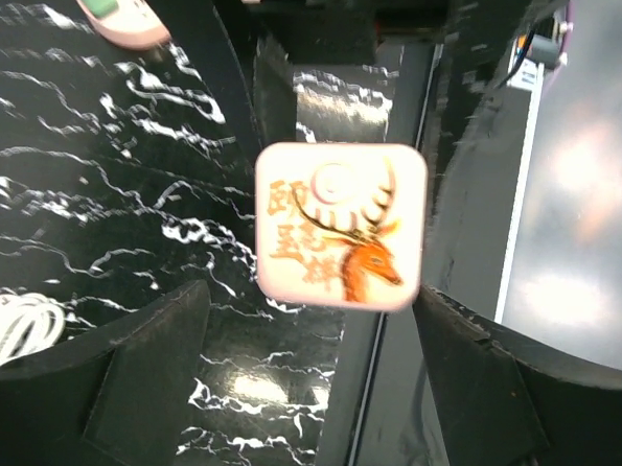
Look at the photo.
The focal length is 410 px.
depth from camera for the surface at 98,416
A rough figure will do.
75 millimeters
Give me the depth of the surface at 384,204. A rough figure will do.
132 millimeters
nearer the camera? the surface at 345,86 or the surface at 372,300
The surface at 372,300
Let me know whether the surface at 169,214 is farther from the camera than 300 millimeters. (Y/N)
Y
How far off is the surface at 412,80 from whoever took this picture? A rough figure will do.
462 millimeters
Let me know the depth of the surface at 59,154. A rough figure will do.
405 millimeters
